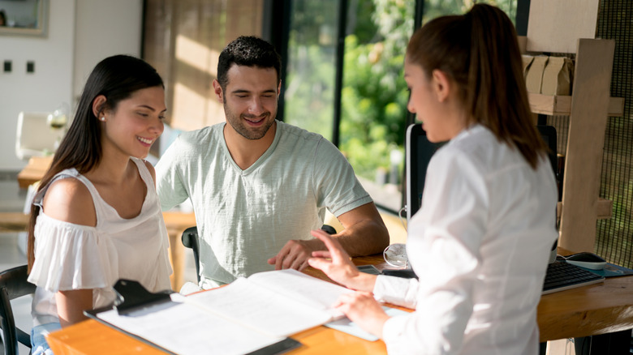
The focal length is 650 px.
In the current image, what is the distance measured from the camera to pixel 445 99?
3.34ft

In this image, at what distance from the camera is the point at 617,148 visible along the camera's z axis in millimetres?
2375

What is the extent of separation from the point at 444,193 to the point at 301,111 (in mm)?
6976

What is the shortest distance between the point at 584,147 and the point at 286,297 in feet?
4.39

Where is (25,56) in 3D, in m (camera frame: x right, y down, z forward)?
(-3.20, -1.33, 7.11)

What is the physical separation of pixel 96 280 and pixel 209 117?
4.37 metres

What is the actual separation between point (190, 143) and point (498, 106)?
1344 millimetres

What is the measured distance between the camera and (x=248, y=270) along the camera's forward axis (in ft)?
6.82

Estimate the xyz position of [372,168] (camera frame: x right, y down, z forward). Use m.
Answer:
(0.78, -0.12, 9.11)

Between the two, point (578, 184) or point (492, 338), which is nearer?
point (492, 338)

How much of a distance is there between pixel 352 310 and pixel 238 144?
3.18 ft

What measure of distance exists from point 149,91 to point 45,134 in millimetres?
5055

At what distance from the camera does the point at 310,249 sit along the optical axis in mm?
1682

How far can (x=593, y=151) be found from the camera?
87.4 inches

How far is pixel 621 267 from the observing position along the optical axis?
1.86 m

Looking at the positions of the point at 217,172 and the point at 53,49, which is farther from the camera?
the point at 53,49

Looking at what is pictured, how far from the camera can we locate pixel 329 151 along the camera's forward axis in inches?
82.3

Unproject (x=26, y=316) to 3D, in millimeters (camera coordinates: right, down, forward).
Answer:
(-1482, 711, 3307)

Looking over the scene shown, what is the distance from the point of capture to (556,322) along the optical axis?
4.75 ft

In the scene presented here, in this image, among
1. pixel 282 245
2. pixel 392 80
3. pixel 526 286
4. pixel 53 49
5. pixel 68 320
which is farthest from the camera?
pixel 392 80

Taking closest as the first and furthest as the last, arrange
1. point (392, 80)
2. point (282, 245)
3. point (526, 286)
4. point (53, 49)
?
point (526, 286)
point (282, 245)
point (53, 49)
point (392, 80)

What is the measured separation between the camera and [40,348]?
1517 mm

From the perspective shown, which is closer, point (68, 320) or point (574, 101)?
point (68, 320)
